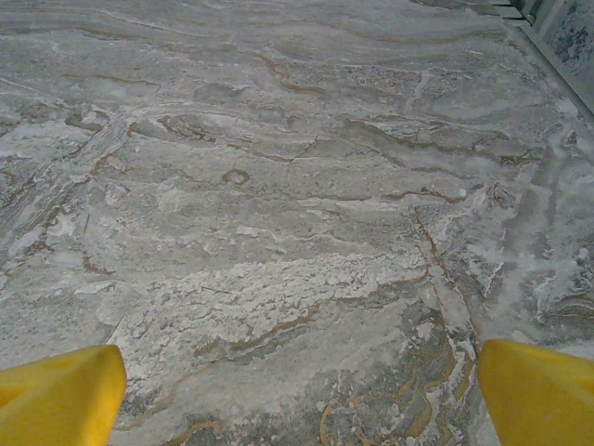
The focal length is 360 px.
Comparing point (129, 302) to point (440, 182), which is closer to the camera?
point (129, 302)

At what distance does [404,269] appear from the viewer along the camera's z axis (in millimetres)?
169

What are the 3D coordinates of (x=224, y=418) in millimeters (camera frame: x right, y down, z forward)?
(-27, 70, 130)

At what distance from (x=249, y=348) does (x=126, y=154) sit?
0.432 ft

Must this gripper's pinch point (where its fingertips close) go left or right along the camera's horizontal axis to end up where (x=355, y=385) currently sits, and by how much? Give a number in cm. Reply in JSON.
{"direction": "right", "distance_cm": 2.1}

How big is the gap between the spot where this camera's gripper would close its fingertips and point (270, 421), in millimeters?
53

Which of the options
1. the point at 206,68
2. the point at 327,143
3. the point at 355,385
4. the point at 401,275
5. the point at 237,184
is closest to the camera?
the point at 355,385

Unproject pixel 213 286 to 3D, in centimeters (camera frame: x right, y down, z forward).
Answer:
(-3.7, 2.8, 16.0)

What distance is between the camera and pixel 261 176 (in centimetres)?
19.9

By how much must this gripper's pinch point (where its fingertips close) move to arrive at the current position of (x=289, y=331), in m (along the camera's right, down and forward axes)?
(-0.005, 0.009, 0.056)

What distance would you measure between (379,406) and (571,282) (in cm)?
11.3

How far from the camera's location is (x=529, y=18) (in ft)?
1.37

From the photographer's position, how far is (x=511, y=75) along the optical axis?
27.2 cm

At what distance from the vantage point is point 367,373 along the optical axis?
0.464 ft

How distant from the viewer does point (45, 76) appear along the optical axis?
0.792 ft

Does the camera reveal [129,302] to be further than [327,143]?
No

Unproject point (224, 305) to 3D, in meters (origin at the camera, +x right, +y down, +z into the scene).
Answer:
(-0.032, 0.035, 0.155)

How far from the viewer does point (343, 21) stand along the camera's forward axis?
307 millimetres

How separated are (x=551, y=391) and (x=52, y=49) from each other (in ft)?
1.11

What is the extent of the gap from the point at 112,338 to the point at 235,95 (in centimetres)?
16.6

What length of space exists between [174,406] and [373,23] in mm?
316

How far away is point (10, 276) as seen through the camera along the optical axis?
158 mm

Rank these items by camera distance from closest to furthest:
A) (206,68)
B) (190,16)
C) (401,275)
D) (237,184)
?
(401,275), (237,184), (206,68), (190,16)

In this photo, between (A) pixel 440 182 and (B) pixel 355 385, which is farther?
(A) pixel 440 182

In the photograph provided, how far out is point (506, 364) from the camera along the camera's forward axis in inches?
3.27

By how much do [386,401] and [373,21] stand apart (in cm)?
29.8

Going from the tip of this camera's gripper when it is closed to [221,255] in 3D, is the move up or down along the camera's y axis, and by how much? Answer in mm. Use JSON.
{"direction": "up", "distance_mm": 21}
